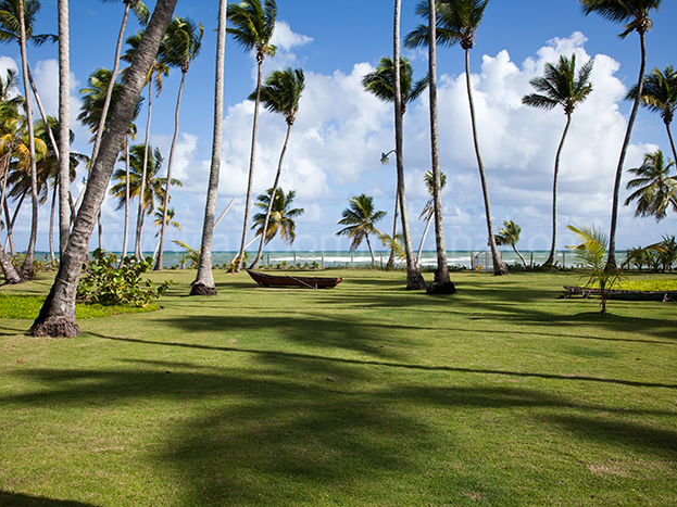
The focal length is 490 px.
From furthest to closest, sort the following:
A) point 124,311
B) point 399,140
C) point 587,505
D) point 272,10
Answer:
point 272,10 > point 399,140 > point 124,311 > point 587,505

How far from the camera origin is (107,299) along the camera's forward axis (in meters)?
10.9

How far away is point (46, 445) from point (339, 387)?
95.6 inches

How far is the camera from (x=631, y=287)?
13.4 m

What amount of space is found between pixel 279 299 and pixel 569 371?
9461mm

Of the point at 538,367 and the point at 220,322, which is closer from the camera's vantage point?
the point at 538,367

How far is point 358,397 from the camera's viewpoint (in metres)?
4.28

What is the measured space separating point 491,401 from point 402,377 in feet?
3.39

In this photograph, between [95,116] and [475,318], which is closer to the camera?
[475,318]

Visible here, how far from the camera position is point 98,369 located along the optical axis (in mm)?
5216

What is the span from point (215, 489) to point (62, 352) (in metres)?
4.53

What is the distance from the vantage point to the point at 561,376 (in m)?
5.11

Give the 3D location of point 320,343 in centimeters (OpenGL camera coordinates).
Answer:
(-26, -125, -680)

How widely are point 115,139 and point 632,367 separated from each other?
713cm

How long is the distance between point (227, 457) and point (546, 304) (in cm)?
1076

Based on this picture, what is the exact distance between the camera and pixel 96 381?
4.73 metres

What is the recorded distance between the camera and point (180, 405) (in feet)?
13.1

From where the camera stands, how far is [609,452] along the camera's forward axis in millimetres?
3130

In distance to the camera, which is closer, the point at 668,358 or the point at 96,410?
the point at 96,410

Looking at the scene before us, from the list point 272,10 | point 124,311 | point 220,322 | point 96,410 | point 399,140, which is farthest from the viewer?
point 272,10

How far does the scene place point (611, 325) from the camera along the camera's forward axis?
28.5 feet

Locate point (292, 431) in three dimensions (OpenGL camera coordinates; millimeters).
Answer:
(-317, -1234, -3391)

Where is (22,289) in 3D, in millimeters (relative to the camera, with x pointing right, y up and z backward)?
(-10443, -1186, -15956)
